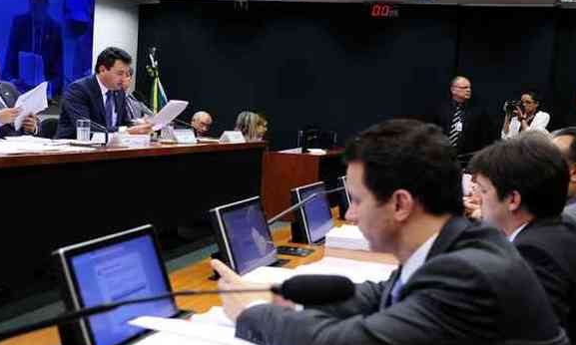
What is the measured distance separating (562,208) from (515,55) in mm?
8106

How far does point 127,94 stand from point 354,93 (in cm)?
491

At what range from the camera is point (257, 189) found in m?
7.04

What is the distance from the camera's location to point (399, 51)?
1006 cm

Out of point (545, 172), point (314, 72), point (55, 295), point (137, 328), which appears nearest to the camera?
point (137, 328)

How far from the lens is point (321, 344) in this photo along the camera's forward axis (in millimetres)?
1335

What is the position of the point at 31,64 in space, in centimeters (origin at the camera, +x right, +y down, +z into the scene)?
(-266, -112, 794)

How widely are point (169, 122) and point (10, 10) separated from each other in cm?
299

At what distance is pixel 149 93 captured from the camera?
35.2 ft

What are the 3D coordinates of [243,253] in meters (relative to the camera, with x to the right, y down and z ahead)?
(-0.14, 0.26, 2.42)

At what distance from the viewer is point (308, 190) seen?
3.36 meters

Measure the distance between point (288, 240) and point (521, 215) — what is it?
4.24ft

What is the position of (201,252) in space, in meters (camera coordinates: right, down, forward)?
(-0.65, 0.60, 5.78)

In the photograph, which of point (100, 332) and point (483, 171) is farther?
point (483, 171)

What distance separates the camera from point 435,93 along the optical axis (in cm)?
995

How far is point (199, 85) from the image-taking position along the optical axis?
10.7 metres

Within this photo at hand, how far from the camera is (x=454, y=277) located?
1.27 m

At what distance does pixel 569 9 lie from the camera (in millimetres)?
9544

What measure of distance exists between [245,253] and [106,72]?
3016 millimetres

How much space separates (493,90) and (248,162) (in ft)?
14.3

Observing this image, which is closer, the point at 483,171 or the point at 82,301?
the point at 82,301

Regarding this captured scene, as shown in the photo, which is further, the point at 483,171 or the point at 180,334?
the point at 483,171

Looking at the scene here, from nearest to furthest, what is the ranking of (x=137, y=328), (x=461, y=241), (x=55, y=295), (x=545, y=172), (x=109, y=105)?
(x=461, y=241)
(x=137, y=328)
(x=545, y=172)
(x=55, y=295)
(x=109, y=105)
